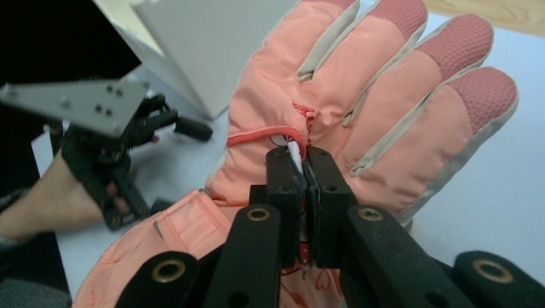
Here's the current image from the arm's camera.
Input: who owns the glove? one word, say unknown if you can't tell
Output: Unknown
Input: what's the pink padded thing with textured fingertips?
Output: It's a winter glove.
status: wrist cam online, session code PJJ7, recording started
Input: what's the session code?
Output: The session code is PJJ7.
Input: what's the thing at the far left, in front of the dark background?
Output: It's a hand holding a black and grey mechanical gripper.
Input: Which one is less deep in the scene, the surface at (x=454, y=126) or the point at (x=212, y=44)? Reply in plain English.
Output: Of the surface at (x=454, y=126) and the point at (x=212, y=44), the camera is closer to the surface at (x=454, y=126).
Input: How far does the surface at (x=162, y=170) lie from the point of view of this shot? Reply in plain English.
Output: The surface at (x=162, y=170) is at a depth of 32.4 cm.
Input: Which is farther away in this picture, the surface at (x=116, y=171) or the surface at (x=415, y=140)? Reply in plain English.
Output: Of the surface at (x=116, y=171) and the surface at (x=415, y=140), the more distant from the viewpoint is the surface at (x=116, y=171).
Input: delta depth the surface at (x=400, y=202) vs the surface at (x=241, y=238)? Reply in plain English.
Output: In this image, the surface at (x=400, y=202) is behind the surface at (x=241, y=238) by roughly 2.8 cm.
